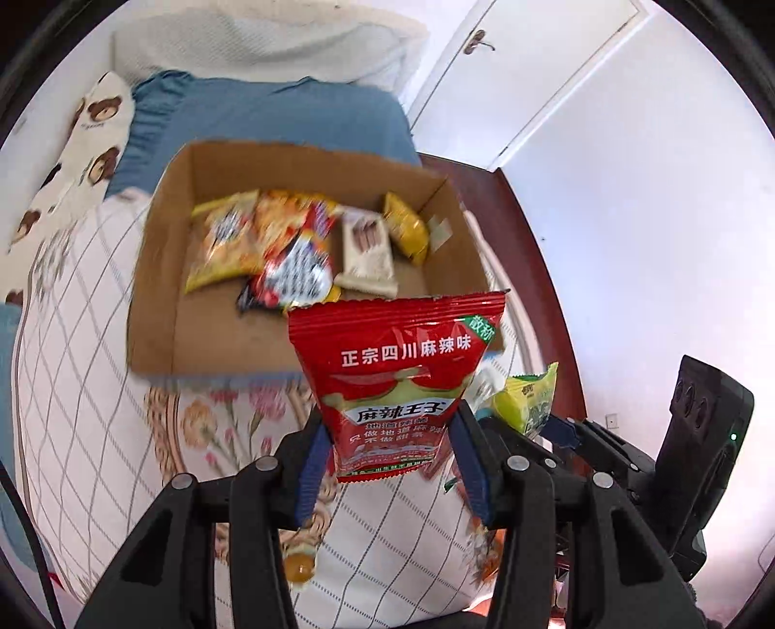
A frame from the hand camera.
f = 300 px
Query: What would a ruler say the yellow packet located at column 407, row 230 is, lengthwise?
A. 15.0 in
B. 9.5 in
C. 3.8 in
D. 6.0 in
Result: C.
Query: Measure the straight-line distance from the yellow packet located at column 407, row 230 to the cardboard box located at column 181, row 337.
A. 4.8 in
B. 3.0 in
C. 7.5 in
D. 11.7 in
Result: D.
